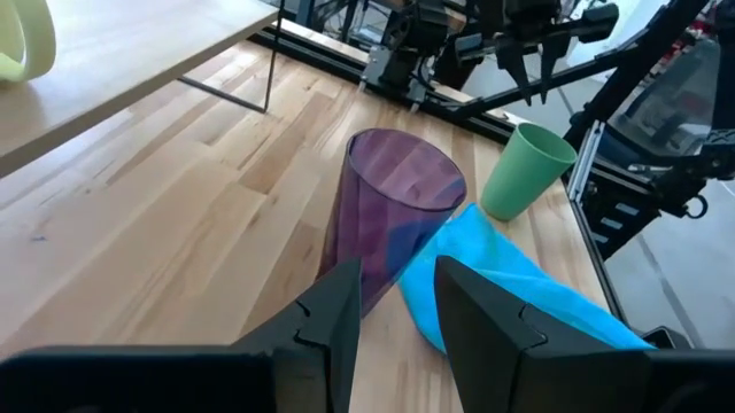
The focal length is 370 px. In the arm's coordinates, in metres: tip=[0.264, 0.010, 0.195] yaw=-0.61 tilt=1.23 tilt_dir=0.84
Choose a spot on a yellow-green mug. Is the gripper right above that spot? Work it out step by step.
Yellow-green mug: at (26, 23)
Where the gripper would land: below the picture
Error right in the picture: about -0.180 m
Error up in the picture: about 0.127 m
Picture right, in the arm's axes = (cos(yaw), sin(yaw)) = (cos(-0.61), sin(-0.61)) = (0.820, -0.573)
Picture up, in the arm's axes = (-sin(yaw), cos(yaw)) = (0.573, 0.820)
Move = error right * picture right + error up * picture up = -0.180 * (0.820, -0.573) + 0.127 * (0.573, 0.820) = (-0.075, 0.207) m
Goal = tip + move = (0.264, 0.010) + (-0.075, 0.207) = (0.189, 0.217) m
Length of the move = sqrt((-0.075)^2 + 0.207^2) = 0.220 m
Lined up (within 0.02 m)? 0.220 >= 0.02, so no
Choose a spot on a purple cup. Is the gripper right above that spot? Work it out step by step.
Purple cup: at (404, 205)
Where the gripper would land: below the picture
Error right in the picture: about 0.031 m
Error up in the picture: about 0.109 m
Picture right, in the arm's axes = (cos(yaw), sin(yaw)) = (cos(-0.61), sin(-0.61)) = (0.820, -0.573)
Picture up, in the arm's axes = (-sin(yaw), cos(yaw)) = (0.573, 0.820)
Move = error right * picture right + error up * picture up = 0.031 * (0.820, -0.573) + 0.109 * (0.573, 0.820) = (0.088, 0.072) m
Goal = tip + move = (0.264, 0.010) + (0.088, 0.072) = (0.352, 0.082) m
Length of the move = sqrt(0.088^2 + 0.072^2) = 0.114 m
Lined up (within 0.02 m)? 0.114 >= 0.02, so no
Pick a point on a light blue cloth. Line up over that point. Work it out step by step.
Light blue cloth: at (467, 240)
Where the gripper would land: below the picture
Error right in the picture: about 0.182 m
Error up in the picture: about 0.256 m
Picture right, in the arm's axes = (cos(yaw), sin(yaw)) = (cos(-0.61), sin(-0.61)) = (0.820, -0.573)
Picture up, in the arm's axes = (-sin(yaw), cos(yaw)) = (0.573, 0.820)
Move = error right * picture right + error up * picture up = 0.182 * (0.820, -0.573) + 0.256 * (0.573, 0.820) = (0.296, 0.106) m
Goal = tip + move = (0.264, 0.010) + (0.296, 0.106) = (0.560, 0.116) m
Length of the move = sqrt(0.296^2 + 0.106^2) = 0.314 m
Lined up before the move (within 0.02 m)? 0.314 >= 0.02, so no
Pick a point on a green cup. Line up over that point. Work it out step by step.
Green cup: at (540, 155)
Where the gripper would land: below the picture
Error right in the picture: about 0.239 m
Error up in the picture: about 0.317 m
Picture right, in the arm's axes = (cos(yaw), sin(yaw)) = (cos(-0.61), sin(-0.61)) = (0.820, -0.573)
Picture up, in the arm's axes = (-sin(yaw), cos(yaw)) = (0.573, 0.820)
Move = error right * picture right + error up * picture up = 0.239 * (0.820, -0.573) + 0.317 * (0.573, 0.820) = (0.378, 0.123) m
Goal = tip + move = (0.264, 0.010) + (0.378, 0.123) = (0.642, 0.133) m
Length of the move = sqrt(0.378^2 + 0.123^2) = 0.398 m
Lined up before the move (within 0.02 m)? 0.398 >= 0.02, so no
